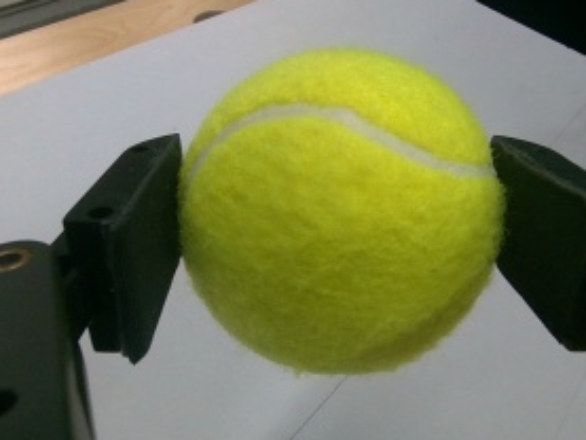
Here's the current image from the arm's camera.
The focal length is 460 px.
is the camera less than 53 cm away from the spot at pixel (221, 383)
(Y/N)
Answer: Y
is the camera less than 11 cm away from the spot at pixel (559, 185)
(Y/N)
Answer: Y
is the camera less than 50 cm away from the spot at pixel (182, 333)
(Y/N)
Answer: Y
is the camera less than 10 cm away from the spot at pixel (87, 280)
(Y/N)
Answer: Y
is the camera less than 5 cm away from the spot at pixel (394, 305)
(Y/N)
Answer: N
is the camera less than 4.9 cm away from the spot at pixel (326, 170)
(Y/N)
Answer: N
